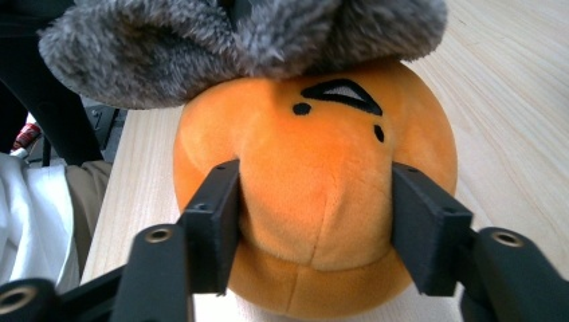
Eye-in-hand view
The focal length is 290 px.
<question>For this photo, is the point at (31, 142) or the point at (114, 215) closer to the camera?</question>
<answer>point at (114, 215)</answer>
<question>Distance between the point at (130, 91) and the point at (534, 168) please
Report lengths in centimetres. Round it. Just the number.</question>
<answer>23</answer>
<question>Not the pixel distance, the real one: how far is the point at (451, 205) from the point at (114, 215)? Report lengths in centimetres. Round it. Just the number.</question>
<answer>19</answer>
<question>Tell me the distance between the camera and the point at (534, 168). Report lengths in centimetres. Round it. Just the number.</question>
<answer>18</answer>
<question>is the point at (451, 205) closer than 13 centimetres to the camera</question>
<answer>Yes</answer>
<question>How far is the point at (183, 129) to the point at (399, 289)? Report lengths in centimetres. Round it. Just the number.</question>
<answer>9</answer>
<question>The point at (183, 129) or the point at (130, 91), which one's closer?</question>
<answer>point at (183, 129)</answer>
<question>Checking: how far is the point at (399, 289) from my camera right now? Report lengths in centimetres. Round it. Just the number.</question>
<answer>9</answer>
